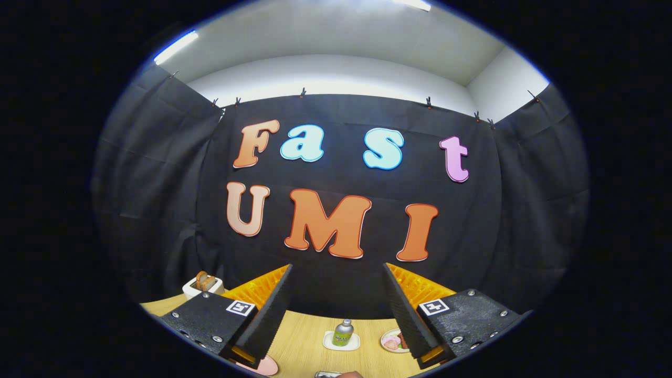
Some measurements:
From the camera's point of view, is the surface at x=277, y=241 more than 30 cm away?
yes

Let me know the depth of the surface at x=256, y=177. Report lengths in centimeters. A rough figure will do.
81 cm

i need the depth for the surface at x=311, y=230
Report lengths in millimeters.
727 mm

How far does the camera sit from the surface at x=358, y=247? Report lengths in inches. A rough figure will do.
27 in

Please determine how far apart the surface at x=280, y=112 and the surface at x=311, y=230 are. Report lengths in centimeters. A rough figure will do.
79 cm

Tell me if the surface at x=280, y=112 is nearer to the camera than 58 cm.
no

